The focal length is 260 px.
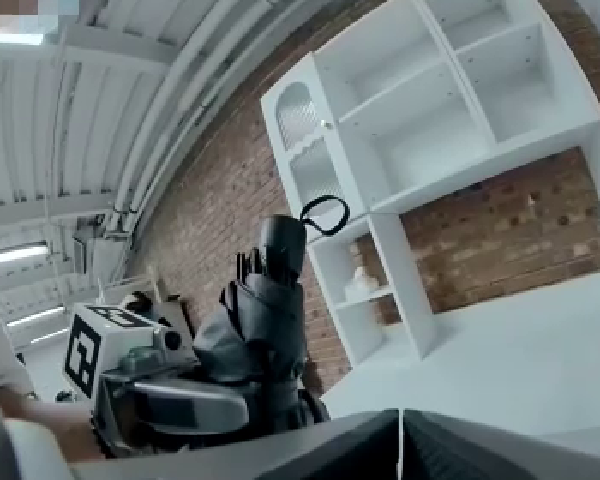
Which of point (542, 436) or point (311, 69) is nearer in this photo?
point (542, 436)

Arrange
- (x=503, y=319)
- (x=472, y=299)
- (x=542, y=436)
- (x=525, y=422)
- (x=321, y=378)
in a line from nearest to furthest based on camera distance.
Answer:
1. (x=542, y=436)
2. (x=525, y=422)
3. (x=503, y=319)
4. (x=472, y=299)
5. (x=321, y=378)

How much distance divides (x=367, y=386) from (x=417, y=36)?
4.356 ft

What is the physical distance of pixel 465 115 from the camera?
30.02 inches

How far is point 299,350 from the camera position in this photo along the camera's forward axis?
0.190 m

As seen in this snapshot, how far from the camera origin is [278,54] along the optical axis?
155.0cm

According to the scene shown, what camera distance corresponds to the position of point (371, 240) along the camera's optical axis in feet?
3.758

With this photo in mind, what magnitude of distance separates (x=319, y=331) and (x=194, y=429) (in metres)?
1.348

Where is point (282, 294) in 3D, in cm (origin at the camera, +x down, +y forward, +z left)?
(4.1, 20.1, 1.5)

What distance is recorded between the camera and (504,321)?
63.9cm

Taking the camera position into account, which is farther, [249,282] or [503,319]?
[503,319]

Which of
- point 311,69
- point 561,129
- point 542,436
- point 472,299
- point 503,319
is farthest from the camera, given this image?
point 311,69

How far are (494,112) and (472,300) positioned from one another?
73.3 cm

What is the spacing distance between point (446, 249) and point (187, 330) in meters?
2.572

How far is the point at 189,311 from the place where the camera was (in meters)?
2.652

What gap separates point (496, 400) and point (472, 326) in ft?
1.526

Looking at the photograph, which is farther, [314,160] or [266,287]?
[314,160]

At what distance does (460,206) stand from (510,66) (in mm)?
545

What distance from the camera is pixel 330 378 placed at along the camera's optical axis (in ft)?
4.654

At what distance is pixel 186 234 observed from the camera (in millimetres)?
2484

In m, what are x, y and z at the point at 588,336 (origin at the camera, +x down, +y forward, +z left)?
(0.215, 0.316, -0.650)

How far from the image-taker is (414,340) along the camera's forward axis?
71.7cm

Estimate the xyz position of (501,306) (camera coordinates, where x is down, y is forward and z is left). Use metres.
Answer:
(0.223, 0.686, -0.687)
